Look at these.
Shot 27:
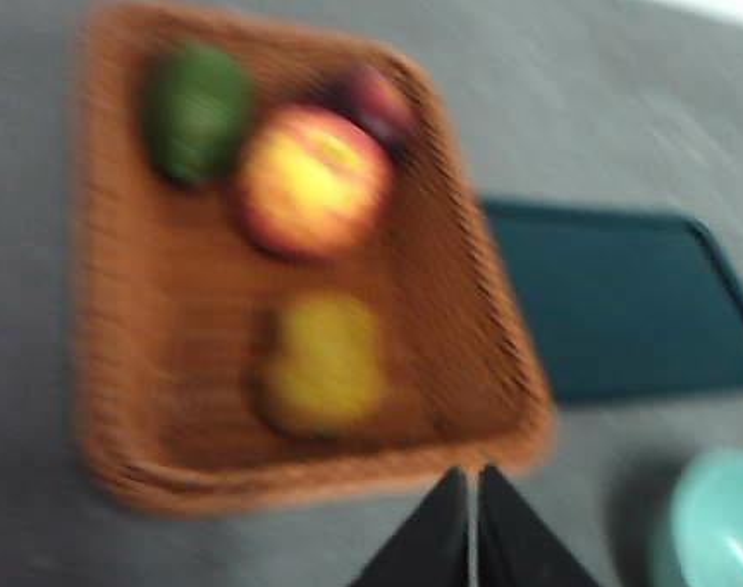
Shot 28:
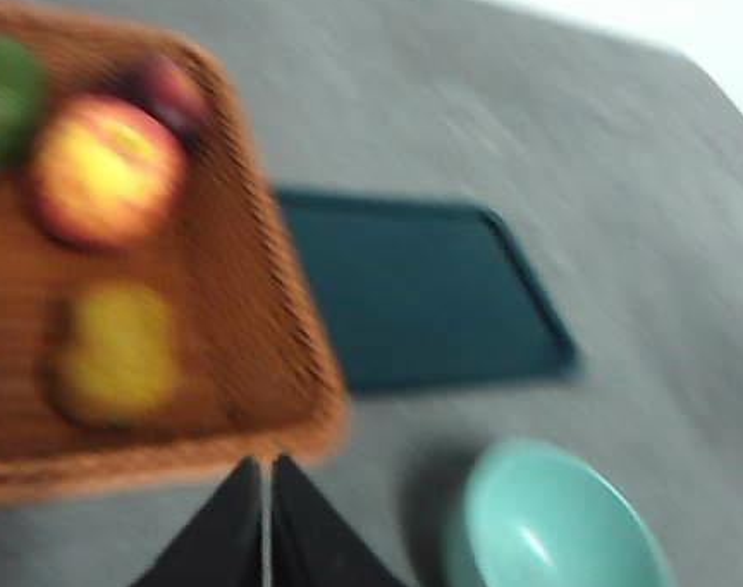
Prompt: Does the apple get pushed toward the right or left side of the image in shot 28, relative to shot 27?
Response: Left

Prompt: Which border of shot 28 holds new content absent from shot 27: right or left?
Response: Right

